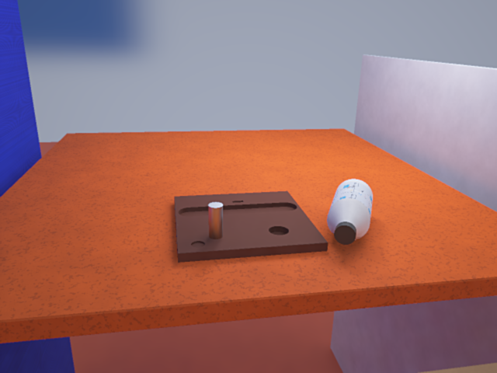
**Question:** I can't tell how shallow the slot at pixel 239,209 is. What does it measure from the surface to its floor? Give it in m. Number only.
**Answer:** 0.008

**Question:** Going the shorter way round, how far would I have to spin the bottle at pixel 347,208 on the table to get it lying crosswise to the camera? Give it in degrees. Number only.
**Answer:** 72

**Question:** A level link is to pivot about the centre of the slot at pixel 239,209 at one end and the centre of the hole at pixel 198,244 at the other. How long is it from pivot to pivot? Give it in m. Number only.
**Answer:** 0.139

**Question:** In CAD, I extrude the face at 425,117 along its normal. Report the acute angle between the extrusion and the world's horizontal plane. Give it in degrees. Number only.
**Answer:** 0

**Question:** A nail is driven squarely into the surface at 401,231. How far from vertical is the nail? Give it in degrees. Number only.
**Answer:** 0

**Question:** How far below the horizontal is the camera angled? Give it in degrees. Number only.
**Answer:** 20

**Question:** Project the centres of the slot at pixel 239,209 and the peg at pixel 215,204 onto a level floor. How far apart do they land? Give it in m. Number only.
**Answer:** 0.107

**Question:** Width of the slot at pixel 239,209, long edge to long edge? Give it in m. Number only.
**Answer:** 0.038

